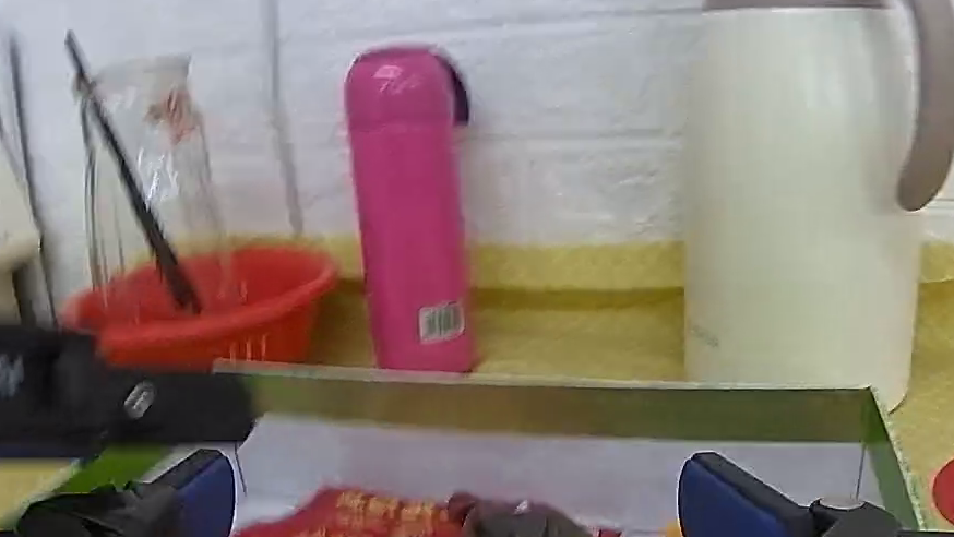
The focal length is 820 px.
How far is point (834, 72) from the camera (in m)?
0.342
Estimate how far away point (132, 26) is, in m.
0.608
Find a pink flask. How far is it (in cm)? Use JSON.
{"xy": [405, 98], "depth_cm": 45.7}
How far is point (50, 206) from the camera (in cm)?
69.6
